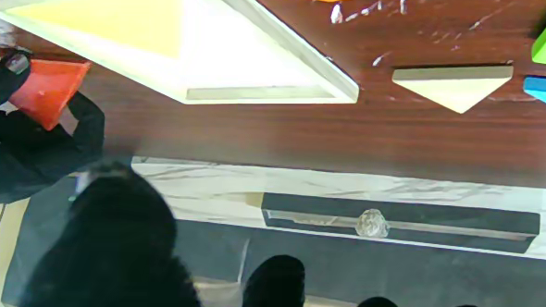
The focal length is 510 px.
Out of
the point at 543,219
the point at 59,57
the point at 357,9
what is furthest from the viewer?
the point at 543,219

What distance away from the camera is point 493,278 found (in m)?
0.55

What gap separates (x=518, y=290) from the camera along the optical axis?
21.06 inches

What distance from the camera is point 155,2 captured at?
0.24 meters

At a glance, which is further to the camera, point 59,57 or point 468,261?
point 468,261

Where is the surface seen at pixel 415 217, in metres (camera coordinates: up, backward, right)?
(-0.078, -0.600, 0.175)

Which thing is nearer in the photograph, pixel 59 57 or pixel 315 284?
pixel 59 57

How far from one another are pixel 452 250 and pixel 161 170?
44.0 cm

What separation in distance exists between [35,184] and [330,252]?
396 mm

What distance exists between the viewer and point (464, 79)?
0.849 ft

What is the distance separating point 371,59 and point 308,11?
0.175 feet

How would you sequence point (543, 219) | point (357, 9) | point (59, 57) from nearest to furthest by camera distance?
point (357, 9) → point (59, 57) → point (543, 219)

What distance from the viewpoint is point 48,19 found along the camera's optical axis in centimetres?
28.3

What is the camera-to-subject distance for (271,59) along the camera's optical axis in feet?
0.91

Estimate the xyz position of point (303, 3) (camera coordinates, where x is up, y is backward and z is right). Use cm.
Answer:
(6.7, -23.4, 1.5)

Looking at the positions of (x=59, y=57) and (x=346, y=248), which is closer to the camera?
(x=59, y=57)

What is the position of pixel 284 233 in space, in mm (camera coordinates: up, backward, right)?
(-113, -713, 19)

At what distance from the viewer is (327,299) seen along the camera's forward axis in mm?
652

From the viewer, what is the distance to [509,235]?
54.4cm

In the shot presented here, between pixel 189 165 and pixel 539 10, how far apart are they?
2.017ft

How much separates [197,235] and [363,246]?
27.5 centimetres

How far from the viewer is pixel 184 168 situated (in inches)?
30.28

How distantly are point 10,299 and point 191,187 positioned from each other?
0.47 meters
